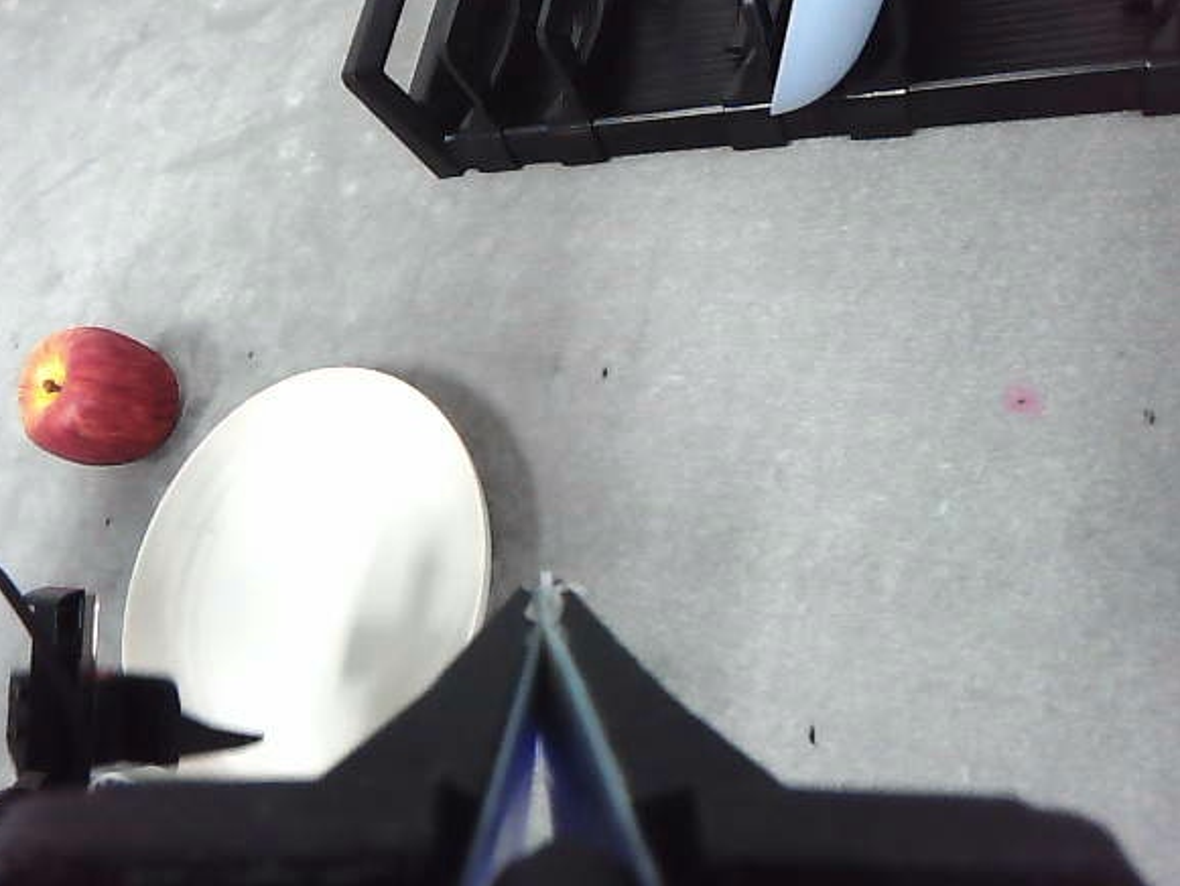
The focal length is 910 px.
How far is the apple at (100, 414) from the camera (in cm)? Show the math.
True size ≈ 7.1 cm
Edge pixels: (100, 328), (100, 464)
Size in pixels = 464 − 328 = 136 px
Distance from the camera = focal length × true size ÷ size in pixels = 910 × 7.1 ÷ 136 = 47.5 cm
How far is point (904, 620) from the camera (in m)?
0.307
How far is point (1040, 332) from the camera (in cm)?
31.6
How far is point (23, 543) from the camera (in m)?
0.532
